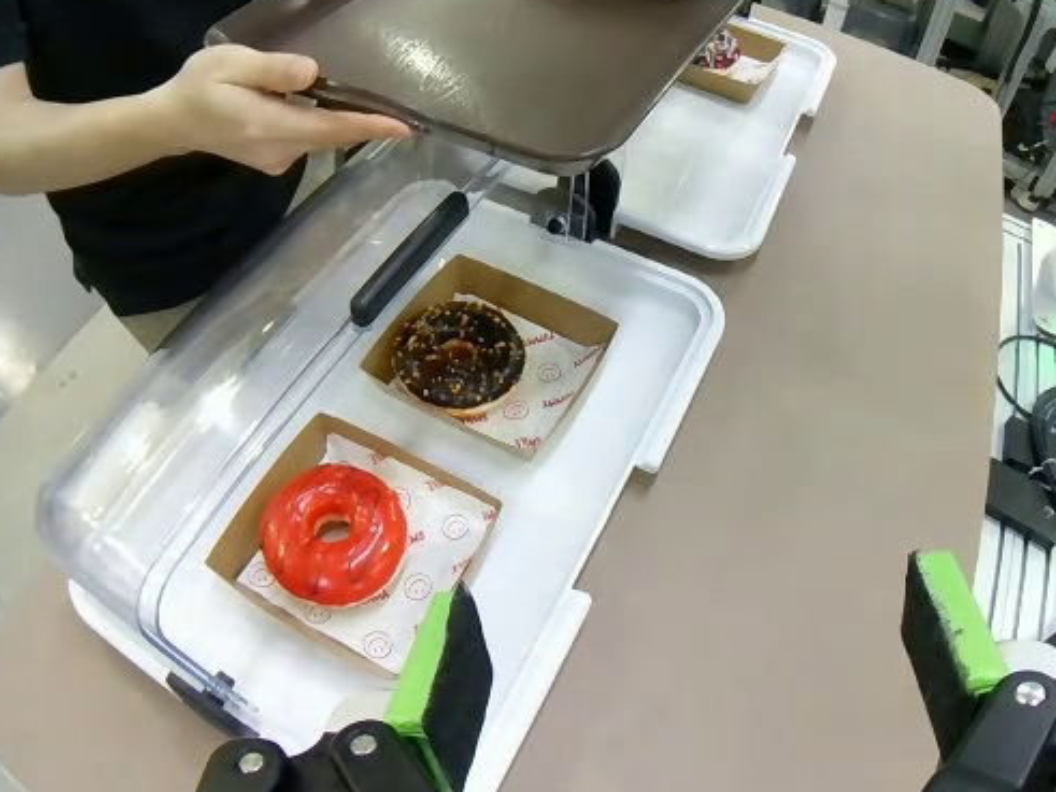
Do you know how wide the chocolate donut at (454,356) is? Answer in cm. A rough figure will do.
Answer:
Approximately 9 cm.
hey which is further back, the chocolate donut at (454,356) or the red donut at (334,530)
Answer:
Probably the chocolate donut.
